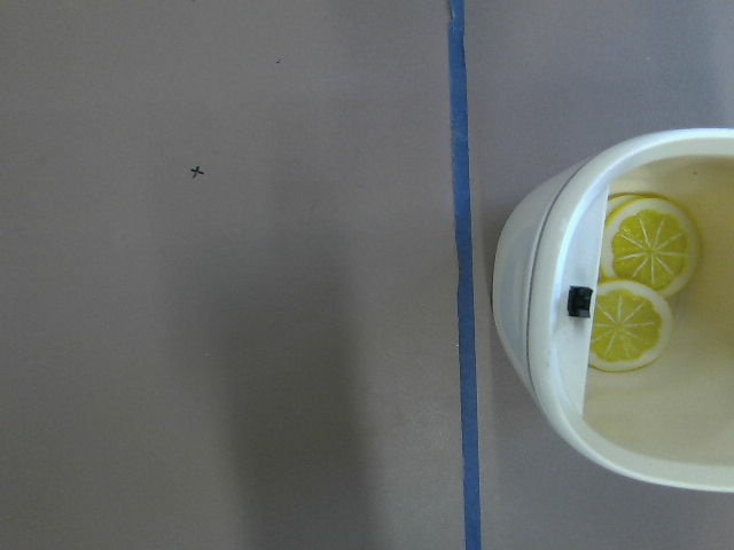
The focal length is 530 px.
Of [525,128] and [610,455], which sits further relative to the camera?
[525,128]

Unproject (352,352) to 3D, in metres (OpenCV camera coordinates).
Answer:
(-0.010, 0.051, 0.344)

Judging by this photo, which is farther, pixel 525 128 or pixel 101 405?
pixel 101 405

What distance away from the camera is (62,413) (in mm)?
359

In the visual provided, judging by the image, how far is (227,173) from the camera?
33.8 centimetres

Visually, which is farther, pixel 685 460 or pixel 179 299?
pixel 179 299

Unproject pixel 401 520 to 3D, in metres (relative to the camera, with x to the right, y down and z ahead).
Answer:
(0.022, 0.164, 0.351)

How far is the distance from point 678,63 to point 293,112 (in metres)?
0.235

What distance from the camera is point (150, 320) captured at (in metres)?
0.350

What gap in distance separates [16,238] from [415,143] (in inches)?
10.61

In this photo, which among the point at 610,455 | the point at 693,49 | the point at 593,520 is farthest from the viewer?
the point at 593,520

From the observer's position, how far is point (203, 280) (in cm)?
34.5

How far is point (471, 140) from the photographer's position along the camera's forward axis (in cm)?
32.7

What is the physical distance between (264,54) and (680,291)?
294mm

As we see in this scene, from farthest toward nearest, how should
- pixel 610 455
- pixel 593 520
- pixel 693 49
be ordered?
pixel 593 520 > pixel 693 49 > pixel 610 455

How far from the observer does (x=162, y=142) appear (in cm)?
33.9

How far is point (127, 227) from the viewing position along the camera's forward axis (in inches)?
13.59

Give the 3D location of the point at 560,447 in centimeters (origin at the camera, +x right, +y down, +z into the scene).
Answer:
(12.3, 11.2, 34.0)

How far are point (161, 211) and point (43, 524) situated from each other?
23.5 centimetres

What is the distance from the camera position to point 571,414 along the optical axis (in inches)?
7.95

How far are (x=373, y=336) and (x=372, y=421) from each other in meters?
0.056

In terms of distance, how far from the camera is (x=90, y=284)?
35.0 centimetres

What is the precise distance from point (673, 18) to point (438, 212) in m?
0.180
